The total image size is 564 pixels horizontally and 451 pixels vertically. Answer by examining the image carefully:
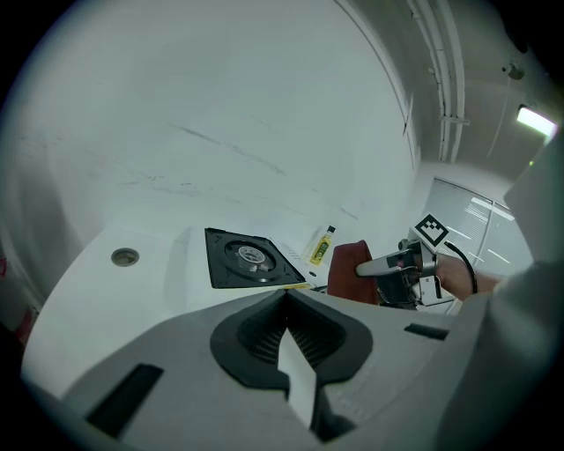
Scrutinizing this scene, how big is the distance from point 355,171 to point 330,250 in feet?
1.613

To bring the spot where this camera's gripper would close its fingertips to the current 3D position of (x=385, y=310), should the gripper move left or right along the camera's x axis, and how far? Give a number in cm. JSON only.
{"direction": "right", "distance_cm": 5.3}

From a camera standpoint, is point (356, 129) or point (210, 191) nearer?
point (210, 191)

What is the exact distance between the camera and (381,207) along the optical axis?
1.037m

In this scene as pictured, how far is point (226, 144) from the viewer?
0.316 m

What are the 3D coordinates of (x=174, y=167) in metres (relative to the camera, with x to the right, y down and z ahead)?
(-0.283, -0.149, 0.271)

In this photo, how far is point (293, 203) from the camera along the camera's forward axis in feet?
1.694

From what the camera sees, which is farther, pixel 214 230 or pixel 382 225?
pixel 382 225

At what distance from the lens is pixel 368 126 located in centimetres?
56.8

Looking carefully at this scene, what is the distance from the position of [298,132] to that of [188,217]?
0.447 meters

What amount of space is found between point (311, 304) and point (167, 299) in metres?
0.273

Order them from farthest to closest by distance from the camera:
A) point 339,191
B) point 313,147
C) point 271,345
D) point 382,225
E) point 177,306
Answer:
1. point 382,225
2. point 339,191
3. point 313,147
4. point 177,306
5. point 271,345

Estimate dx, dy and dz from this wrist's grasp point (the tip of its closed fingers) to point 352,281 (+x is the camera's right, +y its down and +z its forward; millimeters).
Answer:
(125, 56, 122)

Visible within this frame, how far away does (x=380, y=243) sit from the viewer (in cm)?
147.9

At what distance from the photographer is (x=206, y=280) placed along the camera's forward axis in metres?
0.184

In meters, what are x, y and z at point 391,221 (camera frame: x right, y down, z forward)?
(1.376, -0.048, 1.425)

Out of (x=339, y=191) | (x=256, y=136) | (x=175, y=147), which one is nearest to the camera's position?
(x=175, y=147)

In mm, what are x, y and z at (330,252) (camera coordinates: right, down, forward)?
(302, 174, 816)

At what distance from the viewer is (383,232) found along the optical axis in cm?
138.0

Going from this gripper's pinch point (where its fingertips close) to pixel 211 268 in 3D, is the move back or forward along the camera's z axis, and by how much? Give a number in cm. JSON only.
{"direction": "forward", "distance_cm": 10.5}

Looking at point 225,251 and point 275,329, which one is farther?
point 225,251

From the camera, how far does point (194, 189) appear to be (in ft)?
1.055

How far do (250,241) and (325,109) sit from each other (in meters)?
0.566

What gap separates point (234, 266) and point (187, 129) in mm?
355

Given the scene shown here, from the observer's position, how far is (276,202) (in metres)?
0.475

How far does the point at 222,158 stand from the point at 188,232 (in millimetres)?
241

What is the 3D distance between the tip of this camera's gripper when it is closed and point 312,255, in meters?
0.564
